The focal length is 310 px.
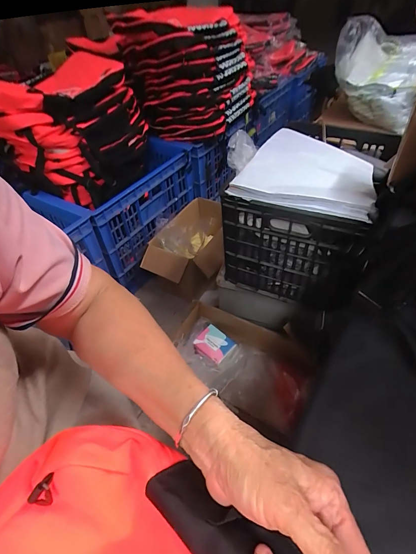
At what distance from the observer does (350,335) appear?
360 mm

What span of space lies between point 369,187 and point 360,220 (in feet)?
0.493

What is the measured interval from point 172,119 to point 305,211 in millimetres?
934

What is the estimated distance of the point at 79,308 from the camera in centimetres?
31.0

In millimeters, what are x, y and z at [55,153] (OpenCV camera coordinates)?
(-538, -434, 1071)

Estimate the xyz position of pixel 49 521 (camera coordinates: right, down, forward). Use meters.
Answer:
(-0.143, 0.221, 0.276)

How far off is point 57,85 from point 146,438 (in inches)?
53.87

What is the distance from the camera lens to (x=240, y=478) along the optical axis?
20.3cm

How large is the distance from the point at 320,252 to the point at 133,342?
52.9 centimetres

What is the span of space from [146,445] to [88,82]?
1.257 meters

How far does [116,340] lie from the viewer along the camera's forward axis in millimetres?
296

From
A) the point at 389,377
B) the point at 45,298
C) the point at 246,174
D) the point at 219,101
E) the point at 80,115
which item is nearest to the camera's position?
the point at 45,298

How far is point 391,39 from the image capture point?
1.102 m

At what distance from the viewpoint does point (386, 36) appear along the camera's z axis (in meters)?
1.075

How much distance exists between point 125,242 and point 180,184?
1.308 feet

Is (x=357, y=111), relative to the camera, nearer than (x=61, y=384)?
No

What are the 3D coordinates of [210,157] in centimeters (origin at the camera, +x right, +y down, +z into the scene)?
(0.9, -57.0, 145.6)

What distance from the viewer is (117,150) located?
1212 mm

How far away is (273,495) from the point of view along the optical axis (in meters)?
0.191

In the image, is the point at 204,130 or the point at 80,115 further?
the point at 204,130

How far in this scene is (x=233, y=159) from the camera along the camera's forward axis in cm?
71.8

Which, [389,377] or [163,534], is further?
[389,377]

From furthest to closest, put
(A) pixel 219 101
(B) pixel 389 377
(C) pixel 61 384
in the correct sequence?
(A) pixel 219 101 → (C) pixel 61 384 → (B) pixel 389 377
